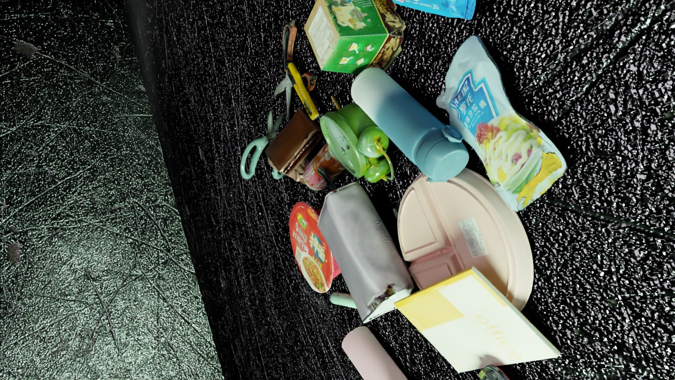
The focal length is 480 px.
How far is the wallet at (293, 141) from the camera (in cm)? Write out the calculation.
Edges: (310, 119), (272, 167)
Real size across the line of sight ~ 12.8 cm
Apparent size = sqrt((310 - 272)**2 + (167 - 119)**2) = 61 px
Distance from the camera = focal length * real size / apparent size = 480 * 12.8 / 61 = 100.7 cm
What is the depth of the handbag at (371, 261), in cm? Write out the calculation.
Edges: (335, 190), (392, 310)
Real size across the line of sight ~ 22.2 cm
Apparent size = sqrt((392 - 335)**2 + (310 - 190)**2) = 133 px
Distance from the camera = focal length * real size / apparent size = 480 * 22.2 / 133 = 80.1 cm
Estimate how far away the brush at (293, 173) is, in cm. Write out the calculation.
Edges: (267, 158), (307, 165)
Real size across the line of sight ~ 8.7 cm
Apparent size = sqrt((307 - 267)**2 + (165 - 158)**2) = 41 px
Distance from the camera = focal length * real size / apparent size = 480 * 8.7 / 41 = 101.9 cm
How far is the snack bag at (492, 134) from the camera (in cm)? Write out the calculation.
Edges: (451, 62), (543, 193)
Real size across the line of sight ~ 18.5 cm
Apparent size = sqrt((543 - 451)**2 + (193 - 62)**2) = 160 px
Distance from the camera = focal length * real size / apparent size = 480 * 18.5 / 160 = 55.5 cm
